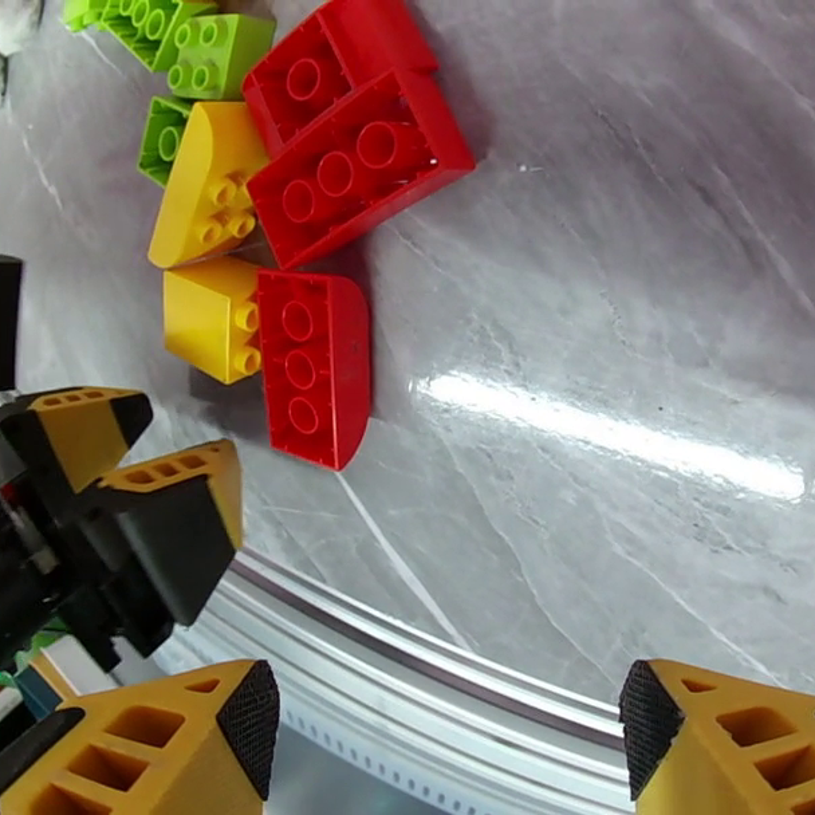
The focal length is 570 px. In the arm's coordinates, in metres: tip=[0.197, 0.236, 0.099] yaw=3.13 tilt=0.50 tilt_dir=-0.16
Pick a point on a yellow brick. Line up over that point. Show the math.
Yellow brick: at (213, 319)
Spot straight below the gripper: (601, 468)
Offset right in the picture ≈ -0.121 m
Offset up in the picture ≈ 0.041 m
Picture right, in the arm's axes = (cos(yaw), sin(yaw)) = (cos(3.13), sin(3.13)) = (-1.000, 0.012)
Picture up, in the arm's axes = (-sin(yaw), cos(yaw)) = (-0.012, -1.000)
Move = offset right * picture right + offset up * picture up = -0.121 * (-1.000, 0.012) + 0.041 * (-0.012, -1.000) = (0.121, -0.042) m
Target = tip + move = (0.197, 0.236) + (0.121, -0.042) = (0.318, 0.194) m
Length of the move = sqrt(0.121^2 + (-0.042)^2) = 0.128 m
Lined up before moving (within 0.02 m)? 0.128 >= 0.02, so no
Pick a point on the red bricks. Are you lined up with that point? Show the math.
Red bricks: at (357, 168)
Spot straight below the gripper: (601, 468)
Offset right in the picture ≈ -0.065 m
Offset up in the picture ≈ 0.085 m
Picture right, in the arm's axes = (cos(yaw), sin(yaw)) = (cos(3.13), sin(3.13)) = (-1.000, 0.012)
Picture up, in the arm's axes = (-sin(yaw), cos(yaw)) = (-0.012, -1.000)
Move = offset right * picture right + offset up * picture up = -0.065 * (-1.000, 0.012) + 0.085 * (-0.012, -1.000) = (0.064, -0.086) m
Target = tip + move = (0.197, 0.236) + (0.064, -0.086) = (0.261, 0.150) m
Length of the move = sqrt(0.064^2 + (-0.086)^2) = 0.107 m
Lined up (within 0.02 m)? 0.107 >= 0.02, so no
